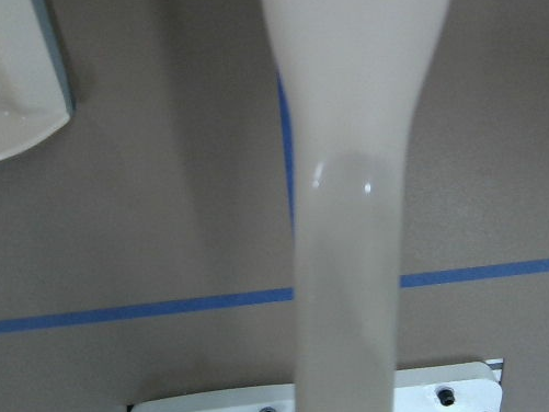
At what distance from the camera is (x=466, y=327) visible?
0.328 metres

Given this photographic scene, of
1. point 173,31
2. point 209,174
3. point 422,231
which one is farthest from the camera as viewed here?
point 422,231

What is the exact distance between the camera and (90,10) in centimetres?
21.8

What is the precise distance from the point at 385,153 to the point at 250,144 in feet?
0.504

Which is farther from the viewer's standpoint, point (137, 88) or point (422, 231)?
point (422, 231)

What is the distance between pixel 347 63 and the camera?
10.0cm

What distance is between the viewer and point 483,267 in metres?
0.302

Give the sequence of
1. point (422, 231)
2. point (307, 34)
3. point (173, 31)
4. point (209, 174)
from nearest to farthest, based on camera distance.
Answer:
point (307, 34) < point (173, 31) < point (209, 174) < point (422, 231)

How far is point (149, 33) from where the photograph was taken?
0.224 metres

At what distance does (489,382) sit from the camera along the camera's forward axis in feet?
1.111

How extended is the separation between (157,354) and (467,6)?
270mm

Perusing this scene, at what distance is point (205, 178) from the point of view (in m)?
0.264

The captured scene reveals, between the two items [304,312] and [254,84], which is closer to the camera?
[304,312]

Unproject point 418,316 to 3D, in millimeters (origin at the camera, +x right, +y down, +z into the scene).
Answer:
(91, 70, 321)

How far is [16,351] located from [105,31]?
0.216m

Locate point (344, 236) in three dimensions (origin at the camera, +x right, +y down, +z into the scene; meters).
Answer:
(0.015, 0.006, 0.106)

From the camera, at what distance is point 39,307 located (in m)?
0.309

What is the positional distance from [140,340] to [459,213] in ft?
0.685

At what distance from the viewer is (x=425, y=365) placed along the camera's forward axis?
13.64 inches

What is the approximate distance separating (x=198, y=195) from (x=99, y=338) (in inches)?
4.88

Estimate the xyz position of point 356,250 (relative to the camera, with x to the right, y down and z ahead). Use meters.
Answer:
(0.017, 0.009, 0.107)

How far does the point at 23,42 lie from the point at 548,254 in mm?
300

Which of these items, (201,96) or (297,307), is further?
(201,96)
